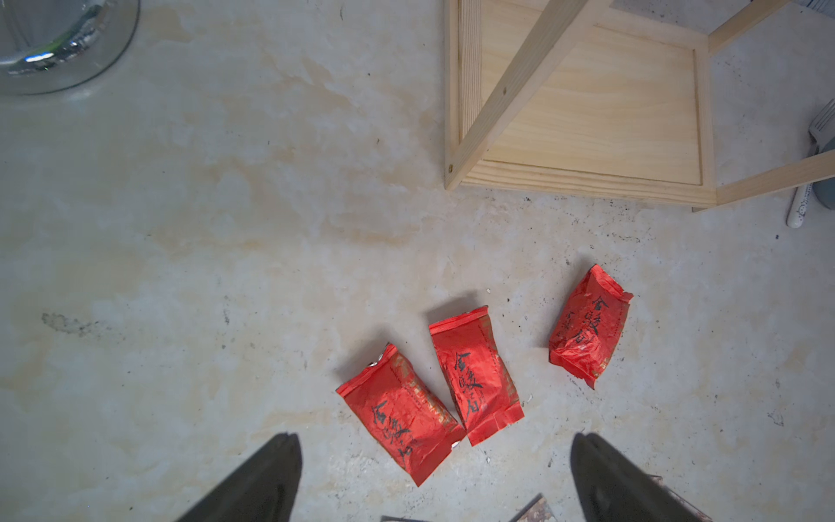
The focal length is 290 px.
i need the depth for the red sachet at (482, 388)
(in cm) Answer: 24.4 cm.
What is the true length of the red tea bag at (589, 327), not its size in pixels in cm? Answer: 9.1 cm.
need width of the red sachet at (482, 388)
(in cm) Answer: 5.0 cm.
From this vantage point, how far off is the red tea bag at (589, 327) in cm? Answer: 25.9 cm.
